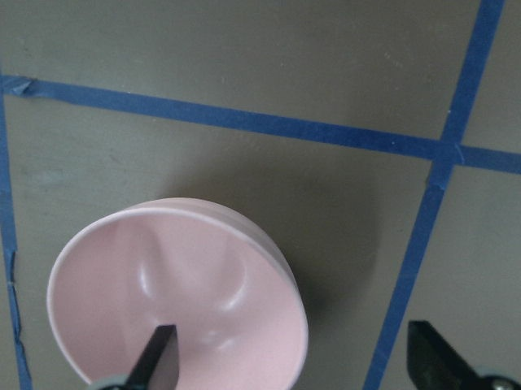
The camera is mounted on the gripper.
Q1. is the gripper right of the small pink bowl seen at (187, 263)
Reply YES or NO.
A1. YES

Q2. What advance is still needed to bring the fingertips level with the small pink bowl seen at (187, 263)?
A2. About 0.055 m along the axis.

